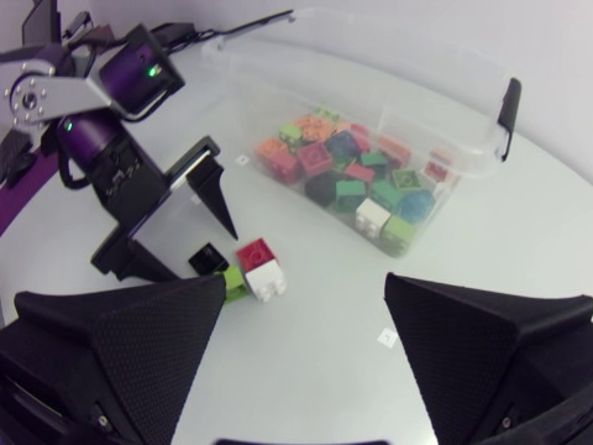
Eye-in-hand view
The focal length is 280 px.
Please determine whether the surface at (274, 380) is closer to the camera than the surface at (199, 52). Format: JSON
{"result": true}

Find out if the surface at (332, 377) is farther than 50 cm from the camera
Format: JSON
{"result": false}

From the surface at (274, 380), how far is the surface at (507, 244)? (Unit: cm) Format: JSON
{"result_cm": 30.9}

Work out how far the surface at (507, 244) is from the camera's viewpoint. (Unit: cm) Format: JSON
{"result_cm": 27.9}

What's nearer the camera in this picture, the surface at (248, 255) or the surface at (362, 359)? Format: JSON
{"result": "surface at (362, 359)"}

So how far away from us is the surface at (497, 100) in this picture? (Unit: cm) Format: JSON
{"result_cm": 21.7}

